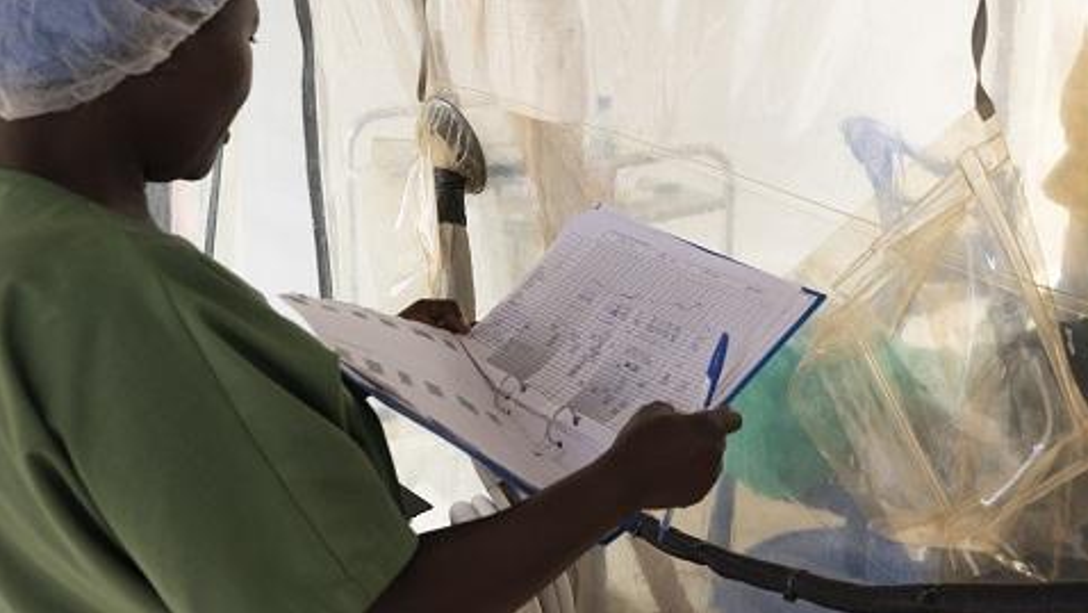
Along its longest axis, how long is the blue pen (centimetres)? 16.0 centimeters
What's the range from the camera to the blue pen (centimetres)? 117.8 centimeters
